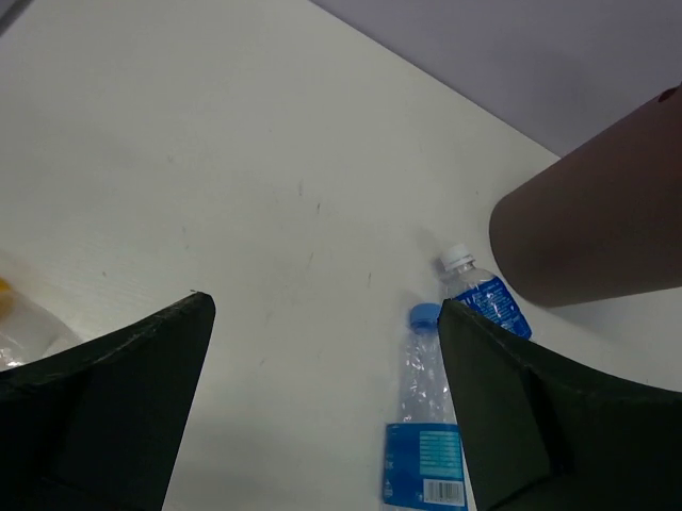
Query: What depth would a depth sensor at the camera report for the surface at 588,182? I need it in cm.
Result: 39.2
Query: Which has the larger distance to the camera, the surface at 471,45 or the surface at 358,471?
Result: surface at 471,45
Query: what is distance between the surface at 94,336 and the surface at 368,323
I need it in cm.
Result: 22.9
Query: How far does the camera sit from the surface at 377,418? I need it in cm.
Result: 37.7
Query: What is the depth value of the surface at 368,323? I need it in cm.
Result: 40.4
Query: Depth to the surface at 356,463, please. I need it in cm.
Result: 35.6
